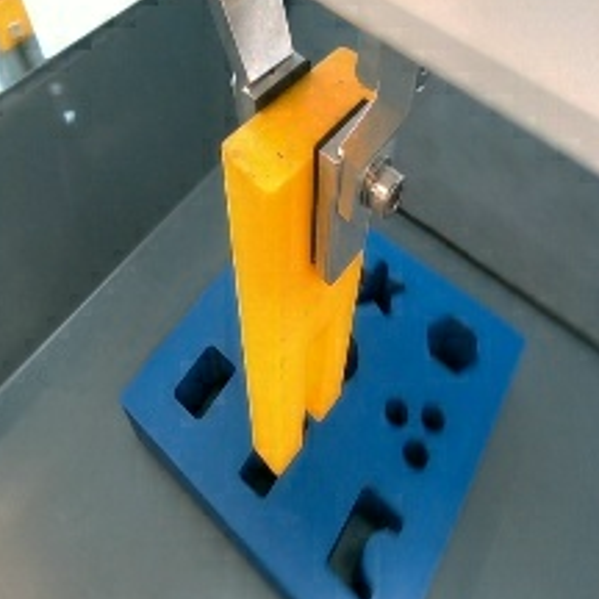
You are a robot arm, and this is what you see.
how far apart the surface at (x=453, y=572) and the surface at (x=23, y=262)
No need to be exact.
15 in

Give me the range from the camera to the surface at (x=201, y=176). No need to be exact.
19 in

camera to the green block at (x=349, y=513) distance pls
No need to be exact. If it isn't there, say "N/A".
N/A

how far away is the blue block at (x=464, y=489) from the camera in this shot
No need to be exact. If it isn't there, say "N/A".
12 in

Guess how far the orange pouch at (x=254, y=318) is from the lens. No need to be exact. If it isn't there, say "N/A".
N/A

